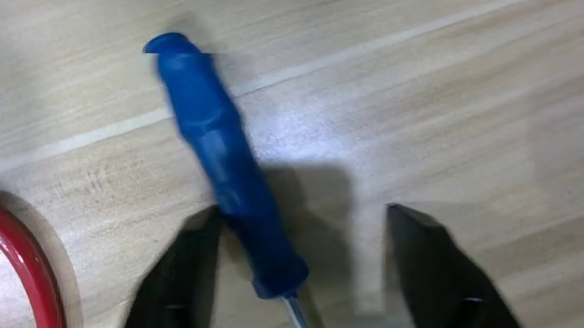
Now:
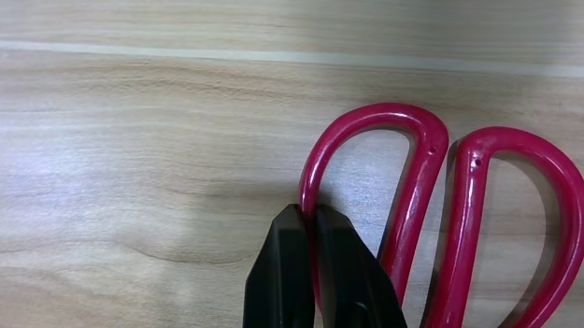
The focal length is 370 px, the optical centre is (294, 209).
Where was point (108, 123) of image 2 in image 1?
out of view
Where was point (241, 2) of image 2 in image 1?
out of view
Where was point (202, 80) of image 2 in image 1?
out of view
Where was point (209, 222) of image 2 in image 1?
out of view
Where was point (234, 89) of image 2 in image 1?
out of view
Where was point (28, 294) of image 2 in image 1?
out of view
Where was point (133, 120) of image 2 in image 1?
out of view
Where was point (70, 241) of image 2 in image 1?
out of view
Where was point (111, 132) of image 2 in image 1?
out of view
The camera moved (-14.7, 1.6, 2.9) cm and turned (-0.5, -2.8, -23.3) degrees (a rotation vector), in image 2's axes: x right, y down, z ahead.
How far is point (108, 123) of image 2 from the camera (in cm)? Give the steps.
In image 1: out of view, so can't triangulate
Depth ≈ 15.3 cm
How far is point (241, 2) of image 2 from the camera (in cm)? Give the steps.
In image 1: out of view, so can't triangulate
Depth ≈ 14.6 cm
